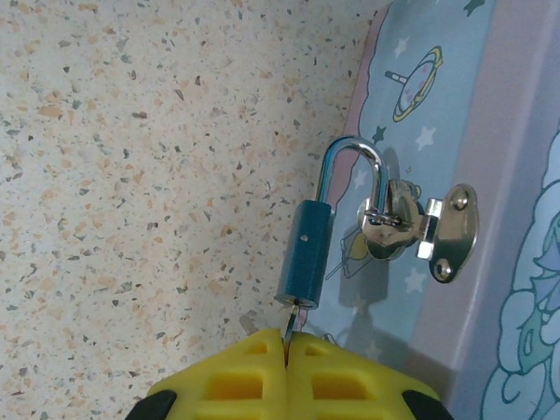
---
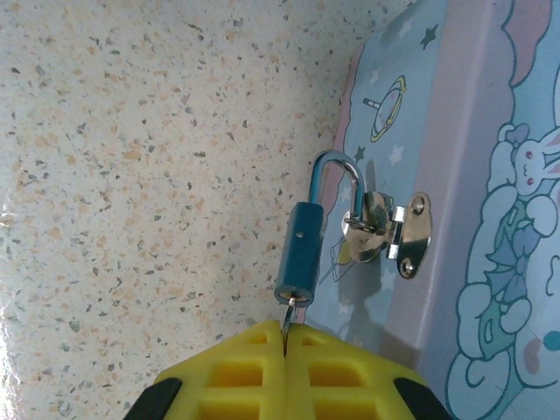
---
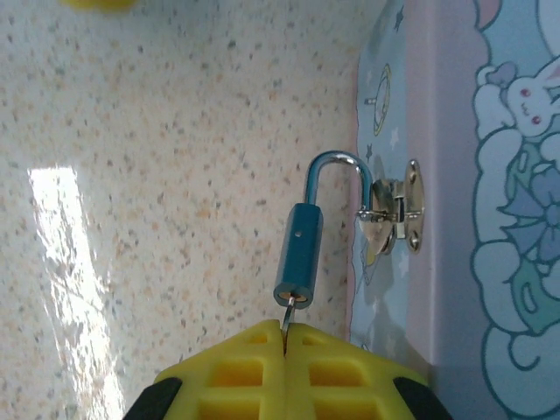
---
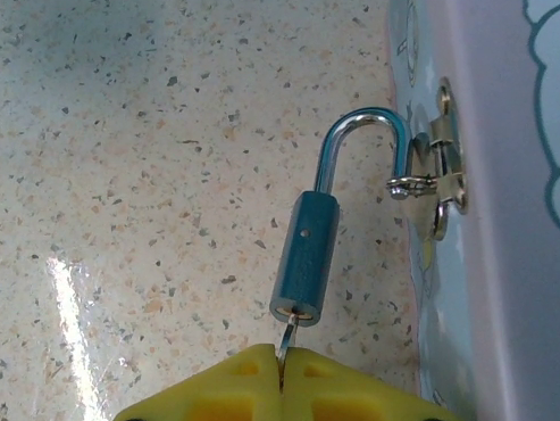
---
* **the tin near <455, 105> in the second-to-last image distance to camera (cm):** 7.6
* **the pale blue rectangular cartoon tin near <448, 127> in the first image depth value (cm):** 8.8
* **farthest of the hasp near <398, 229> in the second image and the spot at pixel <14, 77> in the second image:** spot at pixel <14, 77> in the second image
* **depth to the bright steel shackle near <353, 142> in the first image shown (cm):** 9.9
